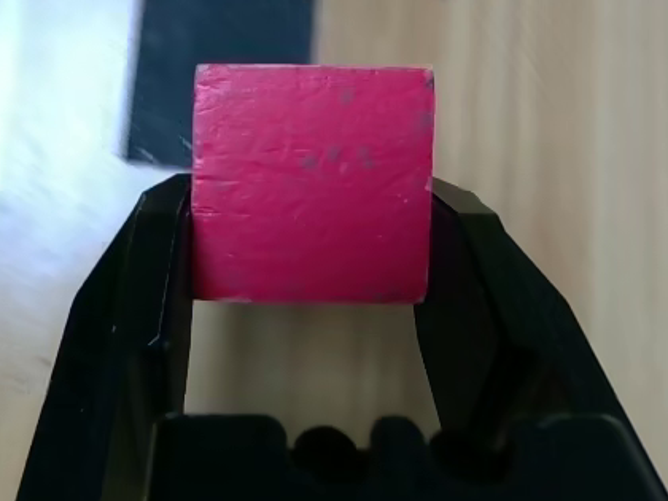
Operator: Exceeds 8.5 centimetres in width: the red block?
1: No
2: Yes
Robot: 1: No
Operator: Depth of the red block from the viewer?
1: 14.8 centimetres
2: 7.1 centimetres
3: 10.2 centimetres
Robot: 3: 10.2 centimetres
